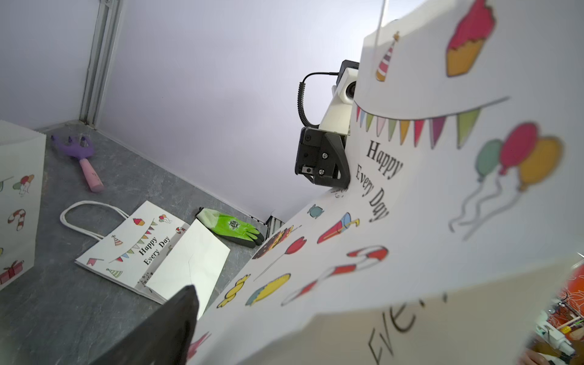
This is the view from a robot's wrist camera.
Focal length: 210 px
**teleop check: sideways distance from claw to the bag @ x=416, y=302? Reply in plain English.**
The off-center distance of the bag @ x=416, y=302 from the gripper centerline is 4.4cm to the right.

**How far from the camera would you say the bag @ x=416, y=302 is? Reply in plain English.**
In this image, the depth of the bag @ x=416, y=302 is roughly 7.4cm.

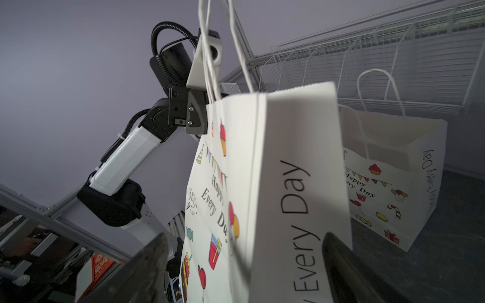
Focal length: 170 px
**teleop check: sideways distance from claw to the bag @ x=403, y=176? Reply in plain English.**
The off-center distance of the bag @ x=403, y=176 from the gripper centerline is 25.6cm to the right.

**How far from the camera would you say the bag @ x=403, y=176 is? Reply in plain English.**
In this image, the depth of the bag @ x=403, y=176 is roughly 27.5cm.

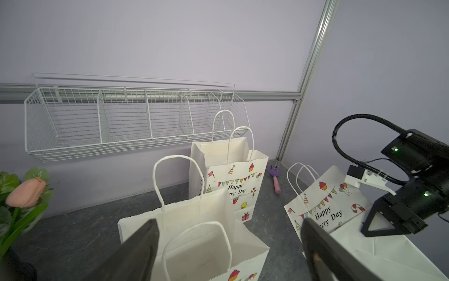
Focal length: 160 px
**teleop check: sideways distance from claw to the bag @ x=233, y=166? Reply in plain English.**
The off-center distance of the bag @ x=233, y=166 from the gripper centerline is 1.9cm to the right.

**How far from the camera would you say the bag @ x=233, y=166 is? Reply in plain English.**
In this image, the depth of the bag @ x=233, y=166 is roughly 44.8cm.

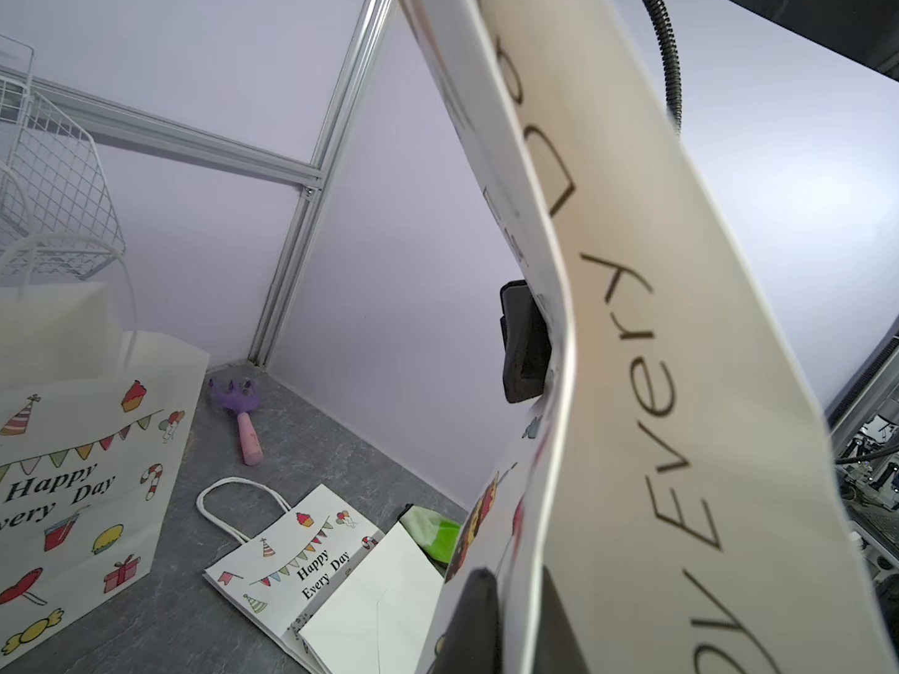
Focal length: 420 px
**teleop check: sideways distance from claw to the bag @ x=38, y=472? Reply in plain English.**
The off-center distance of the bag @ x=38, y=472 from the gripper centerline is 33.6cm to the left.

**How far from the camera would you say the bag @ x=38, y=472 is? Reply in plain English.**
In this image, the depth of the bag @ x=38, y=472 is roughly 30.3cm.

